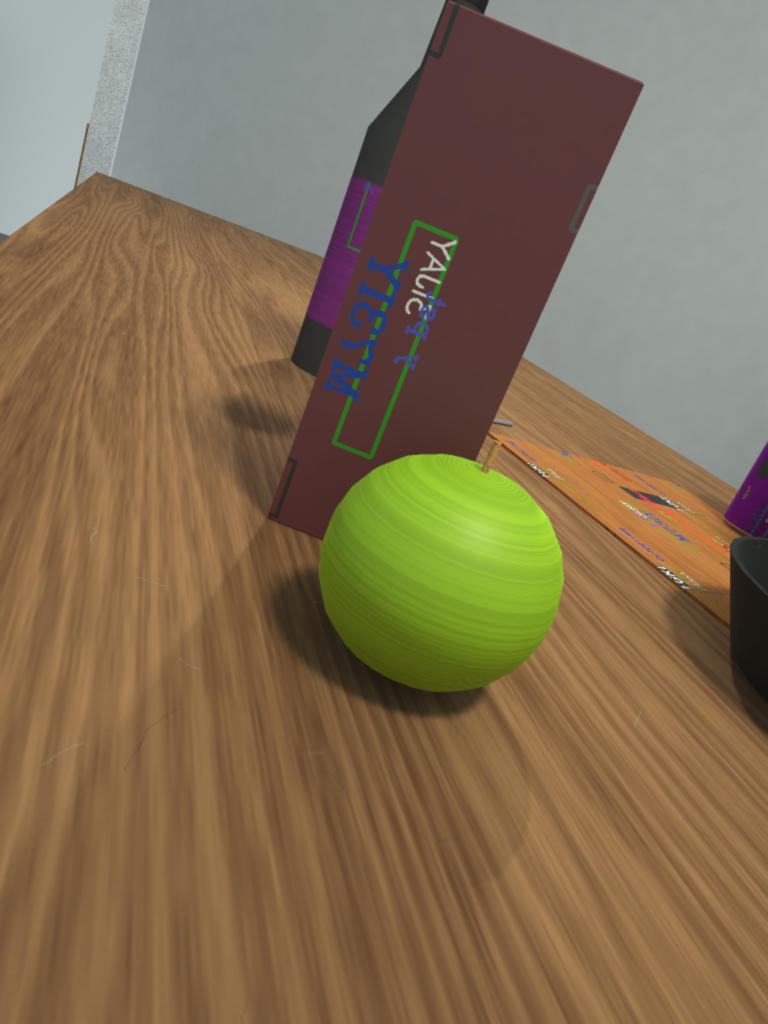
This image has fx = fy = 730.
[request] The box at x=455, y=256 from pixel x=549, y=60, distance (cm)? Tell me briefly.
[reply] I get 6.9cm.
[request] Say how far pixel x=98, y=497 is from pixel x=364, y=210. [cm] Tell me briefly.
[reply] That's roughly 36.2cm.
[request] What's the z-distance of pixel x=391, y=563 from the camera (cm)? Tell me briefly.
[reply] It's about 20.1cm away.
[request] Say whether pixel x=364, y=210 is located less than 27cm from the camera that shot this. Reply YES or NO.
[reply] NO
